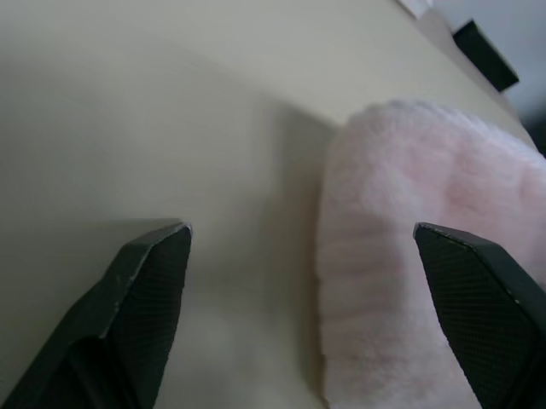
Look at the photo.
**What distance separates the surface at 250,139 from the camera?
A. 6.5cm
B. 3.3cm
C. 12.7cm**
C.

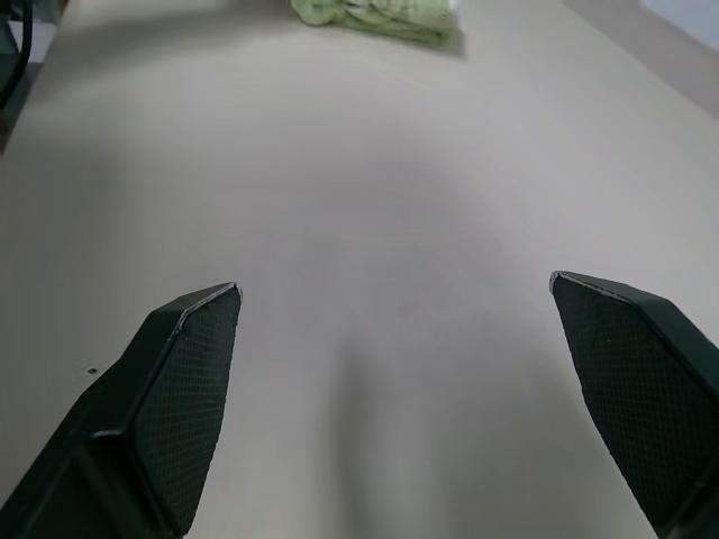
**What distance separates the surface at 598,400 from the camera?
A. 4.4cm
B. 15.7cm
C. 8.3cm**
C.

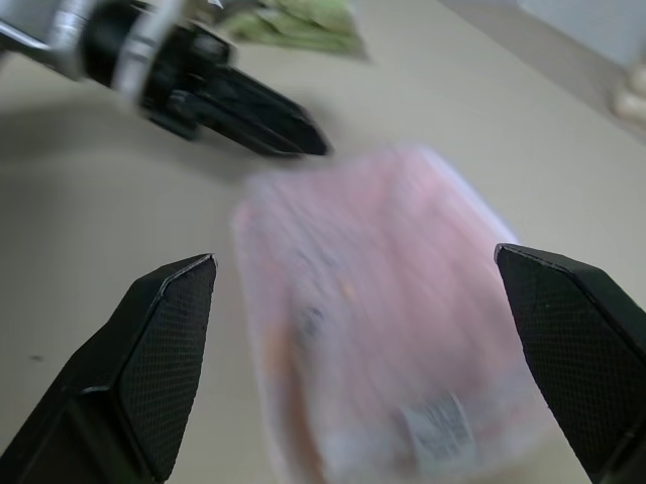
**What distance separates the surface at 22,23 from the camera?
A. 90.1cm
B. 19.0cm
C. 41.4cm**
B.

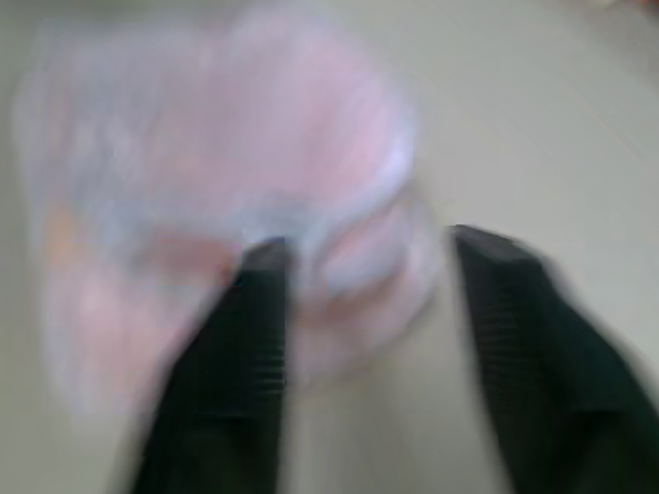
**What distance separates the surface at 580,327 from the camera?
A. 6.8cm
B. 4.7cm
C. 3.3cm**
A.

